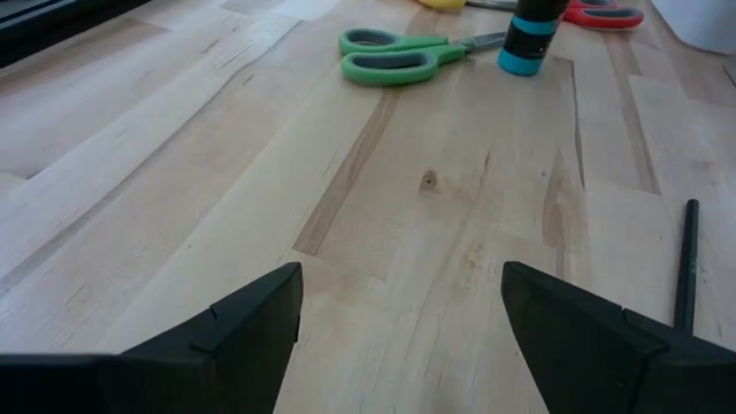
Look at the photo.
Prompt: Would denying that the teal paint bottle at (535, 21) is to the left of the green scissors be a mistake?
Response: No

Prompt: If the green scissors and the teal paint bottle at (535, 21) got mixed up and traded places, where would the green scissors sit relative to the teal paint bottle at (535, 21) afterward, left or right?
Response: Right

